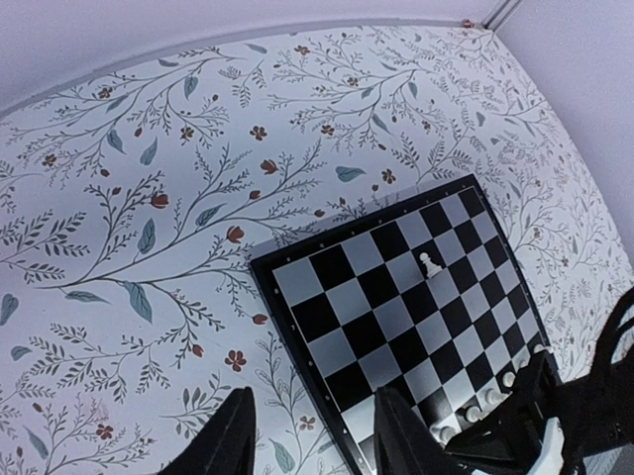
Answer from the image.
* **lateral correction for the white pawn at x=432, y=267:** right
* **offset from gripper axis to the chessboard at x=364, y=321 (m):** right: 0.041 / down: 0.097
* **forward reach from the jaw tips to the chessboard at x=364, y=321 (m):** 0.153
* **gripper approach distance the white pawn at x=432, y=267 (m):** 0.198
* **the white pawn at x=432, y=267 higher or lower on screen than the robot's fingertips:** higher
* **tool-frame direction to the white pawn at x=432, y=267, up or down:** down
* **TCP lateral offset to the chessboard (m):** right: 0.041
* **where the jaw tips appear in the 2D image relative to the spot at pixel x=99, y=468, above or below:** above
